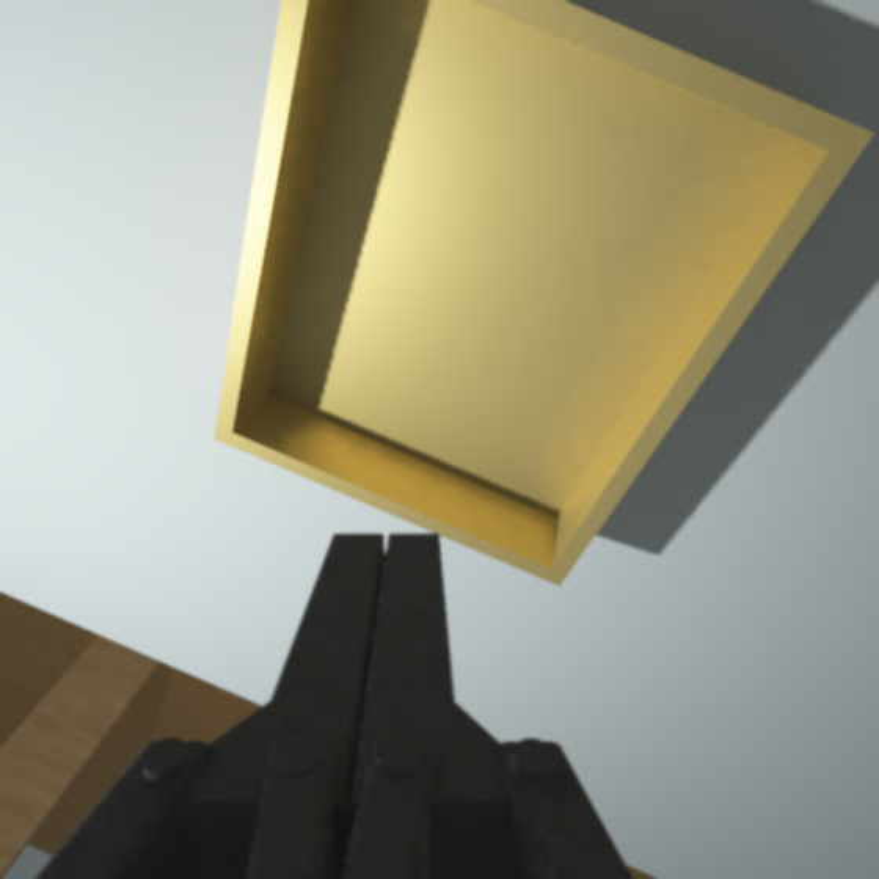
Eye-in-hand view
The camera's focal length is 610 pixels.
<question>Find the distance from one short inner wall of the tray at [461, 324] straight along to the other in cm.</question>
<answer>20.5 cm</answer>
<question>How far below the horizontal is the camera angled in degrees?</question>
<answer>56 deg</answer>
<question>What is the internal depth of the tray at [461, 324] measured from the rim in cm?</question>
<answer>4.1 cm</answer>
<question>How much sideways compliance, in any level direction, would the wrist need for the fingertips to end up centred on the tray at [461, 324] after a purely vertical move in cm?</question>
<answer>1.6 cm</answer>
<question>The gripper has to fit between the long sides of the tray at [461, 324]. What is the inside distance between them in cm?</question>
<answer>17.5 cm</answer>
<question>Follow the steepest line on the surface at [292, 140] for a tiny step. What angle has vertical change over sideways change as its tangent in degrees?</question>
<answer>90 deg</answer>
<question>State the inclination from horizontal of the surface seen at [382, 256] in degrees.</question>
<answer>0 deg</answer>
